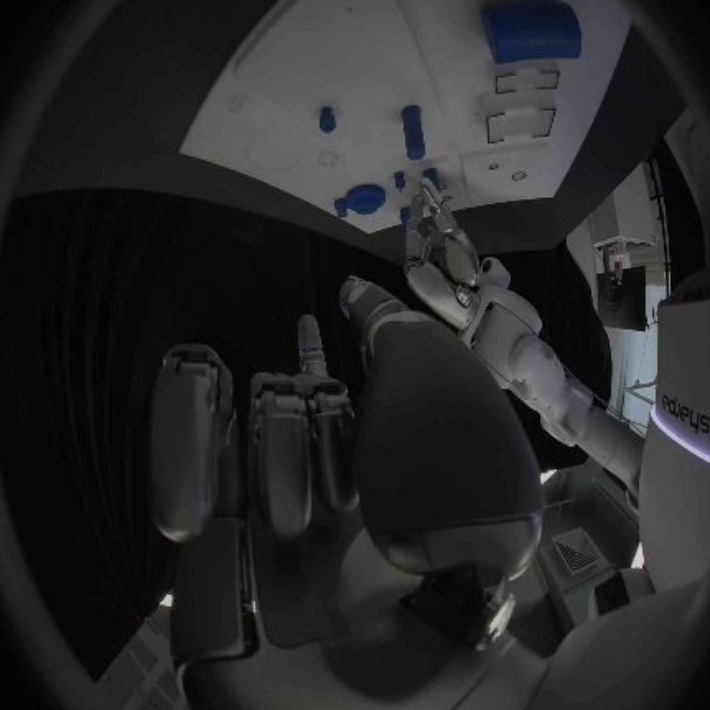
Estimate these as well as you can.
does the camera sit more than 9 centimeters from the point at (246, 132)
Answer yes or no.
Yes.

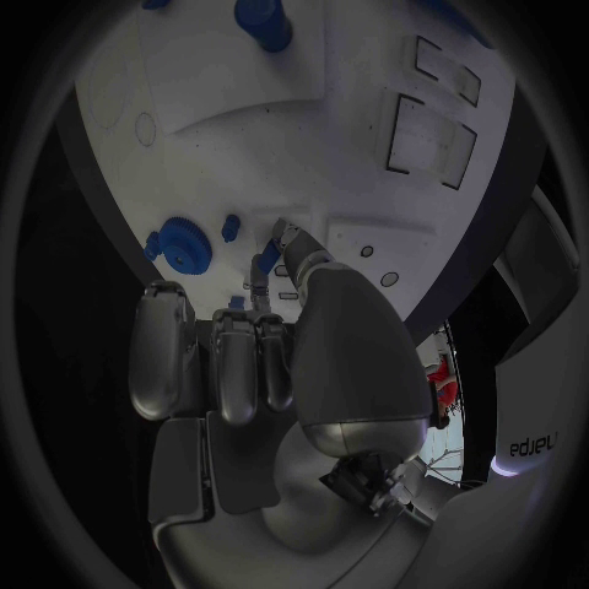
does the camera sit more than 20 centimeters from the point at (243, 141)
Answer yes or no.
No.

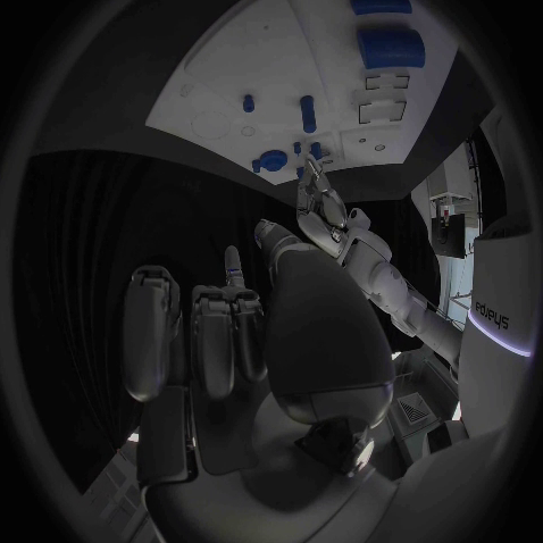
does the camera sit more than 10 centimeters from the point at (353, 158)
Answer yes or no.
Yes.

